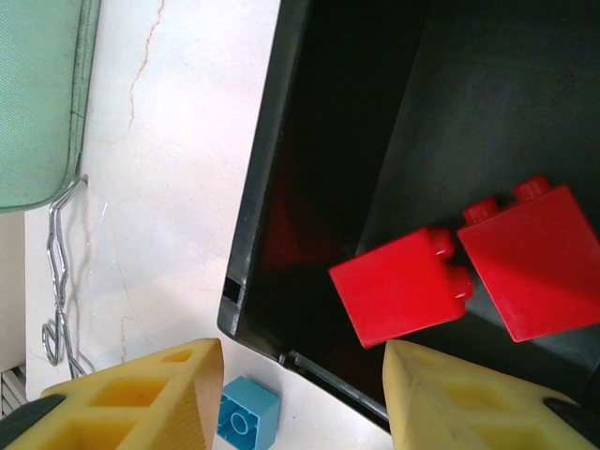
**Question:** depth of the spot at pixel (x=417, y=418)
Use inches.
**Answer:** 2.7 inches

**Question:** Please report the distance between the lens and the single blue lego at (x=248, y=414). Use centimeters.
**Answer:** 21.1 centimeters

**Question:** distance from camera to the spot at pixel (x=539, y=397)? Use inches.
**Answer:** 2.5 inches

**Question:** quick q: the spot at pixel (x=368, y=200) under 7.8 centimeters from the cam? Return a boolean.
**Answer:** false

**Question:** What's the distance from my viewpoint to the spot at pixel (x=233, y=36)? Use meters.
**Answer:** 0.201 meters

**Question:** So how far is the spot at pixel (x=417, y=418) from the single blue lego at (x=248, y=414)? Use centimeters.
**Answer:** 16.8 centimeters

